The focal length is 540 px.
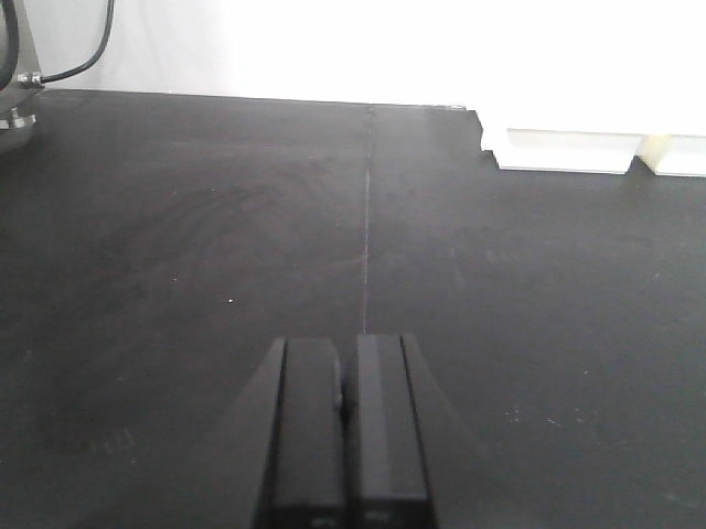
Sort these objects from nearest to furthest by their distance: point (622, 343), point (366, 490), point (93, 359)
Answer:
point (366, 490) < point (93, 359) < point (622, 343)

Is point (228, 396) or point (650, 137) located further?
point (650, 137)

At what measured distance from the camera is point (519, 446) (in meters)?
0.281

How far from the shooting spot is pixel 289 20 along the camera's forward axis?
2.295 ft

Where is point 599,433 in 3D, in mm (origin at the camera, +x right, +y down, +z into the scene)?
(135, 102, 290)

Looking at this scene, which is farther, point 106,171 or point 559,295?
point 106,171

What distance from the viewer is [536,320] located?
0.365 m

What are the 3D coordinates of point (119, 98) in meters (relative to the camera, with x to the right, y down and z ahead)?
(-0.294, -0.186, 0.722)

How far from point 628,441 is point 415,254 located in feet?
0.633

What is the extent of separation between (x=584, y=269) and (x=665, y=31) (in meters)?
0.439

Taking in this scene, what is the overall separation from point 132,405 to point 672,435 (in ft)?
0.947

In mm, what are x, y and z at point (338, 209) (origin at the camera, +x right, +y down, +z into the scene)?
(-4, -27, 485)

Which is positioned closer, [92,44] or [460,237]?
[460,237]

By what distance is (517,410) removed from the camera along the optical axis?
0.985 ft

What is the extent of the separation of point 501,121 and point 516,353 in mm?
278

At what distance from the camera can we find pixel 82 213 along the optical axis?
46.9 cm

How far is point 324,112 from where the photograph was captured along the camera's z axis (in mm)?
698

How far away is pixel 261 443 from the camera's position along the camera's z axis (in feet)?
0.260

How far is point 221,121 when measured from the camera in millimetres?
662

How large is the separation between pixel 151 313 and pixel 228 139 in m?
0.302

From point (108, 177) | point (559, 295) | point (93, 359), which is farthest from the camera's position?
point (108, 177)

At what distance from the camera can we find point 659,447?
0.284 meters

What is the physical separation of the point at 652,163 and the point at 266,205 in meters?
0.397
